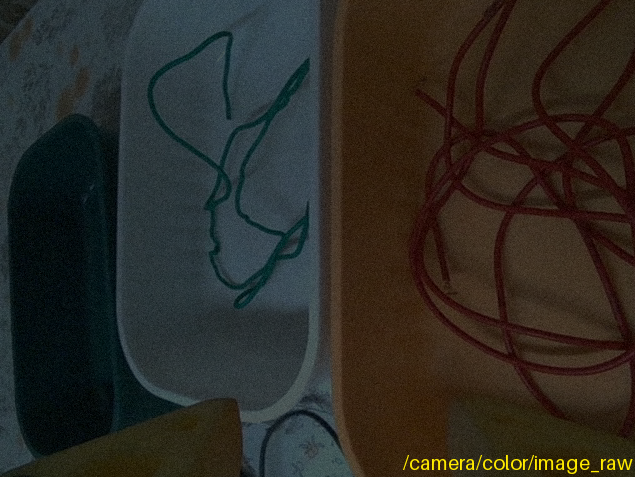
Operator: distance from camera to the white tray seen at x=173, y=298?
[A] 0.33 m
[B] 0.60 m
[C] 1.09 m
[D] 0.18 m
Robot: [A] 0.33 m
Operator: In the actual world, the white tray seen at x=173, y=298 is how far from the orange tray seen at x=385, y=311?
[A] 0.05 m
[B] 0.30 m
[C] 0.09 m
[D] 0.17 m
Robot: [D] 0.17 m
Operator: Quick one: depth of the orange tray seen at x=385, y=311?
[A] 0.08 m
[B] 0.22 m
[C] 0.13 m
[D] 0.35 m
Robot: [B] 0.22 m
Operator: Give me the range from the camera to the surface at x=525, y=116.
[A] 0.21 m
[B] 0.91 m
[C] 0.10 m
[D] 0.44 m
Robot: [A] 0.21 m
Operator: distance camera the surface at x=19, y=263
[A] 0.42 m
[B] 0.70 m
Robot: [A] 0.42 m
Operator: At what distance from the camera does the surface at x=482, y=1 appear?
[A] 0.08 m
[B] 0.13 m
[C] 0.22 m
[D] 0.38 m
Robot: [C] 0.22 m
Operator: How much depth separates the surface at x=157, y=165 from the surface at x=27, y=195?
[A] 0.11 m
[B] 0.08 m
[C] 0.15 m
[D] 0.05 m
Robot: [A] 0.11 m
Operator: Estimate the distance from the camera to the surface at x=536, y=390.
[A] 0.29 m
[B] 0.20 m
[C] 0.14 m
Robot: [B] 0.20 m
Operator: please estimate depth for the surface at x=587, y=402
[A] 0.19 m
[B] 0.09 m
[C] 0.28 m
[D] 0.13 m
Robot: [A] 0.19 m
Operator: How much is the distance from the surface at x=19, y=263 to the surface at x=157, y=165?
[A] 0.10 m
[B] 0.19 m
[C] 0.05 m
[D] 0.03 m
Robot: [B] 0.19 m
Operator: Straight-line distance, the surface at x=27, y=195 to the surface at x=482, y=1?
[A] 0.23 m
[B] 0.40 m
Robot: [B] 0.40 m
